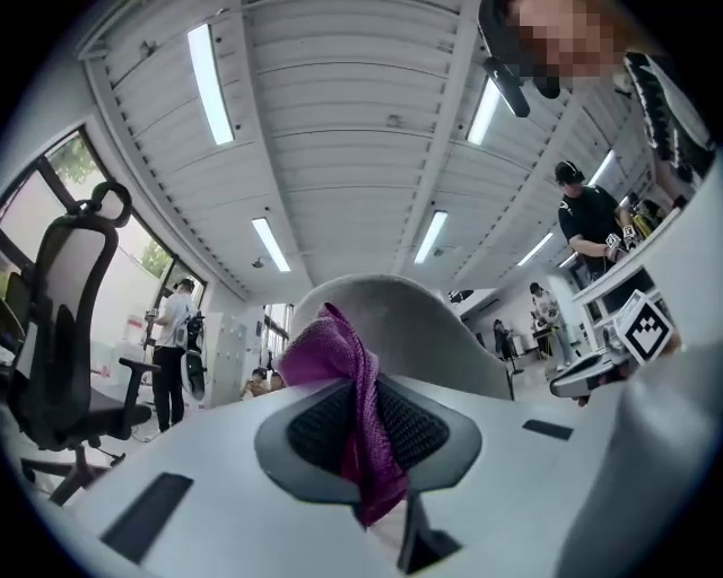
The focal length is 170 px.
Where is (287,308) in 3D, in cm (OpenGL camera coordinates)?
(-257.6, -60.8, -559.4)

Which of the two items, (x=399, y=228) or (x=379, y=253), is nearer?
(x=399, y=228)

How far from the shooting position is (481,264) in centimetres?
407.0

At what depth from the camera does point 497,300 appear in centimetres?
540.0

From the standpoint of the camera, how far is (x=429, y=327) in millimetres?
201

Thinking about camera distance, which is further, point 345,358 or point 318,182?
point 318,182

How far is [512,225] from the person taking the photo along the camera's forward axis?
9.249 ft

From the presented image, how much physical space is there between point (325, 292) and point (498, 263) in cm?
555.8

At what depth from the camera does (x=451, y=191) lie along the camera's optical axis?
2228 mm

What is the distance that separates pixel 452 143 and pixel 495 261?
11.929ft

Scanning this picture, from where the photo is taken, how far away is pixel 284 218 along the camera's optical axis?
216.7cm

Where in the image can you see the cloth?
[375, 435]

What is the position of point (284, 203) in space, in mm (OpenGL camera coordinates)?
(-1043, 1171, -2021)

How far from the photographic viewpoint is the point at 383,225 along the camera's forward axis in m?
2.77

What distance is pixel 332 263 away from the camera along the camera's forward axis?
11.557ft

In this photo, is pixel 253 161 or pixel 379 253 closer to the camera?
pixel 253 161

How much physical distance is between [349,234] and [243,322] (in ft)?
11.31

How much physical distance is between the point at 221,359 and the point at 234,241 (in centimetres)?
210.5
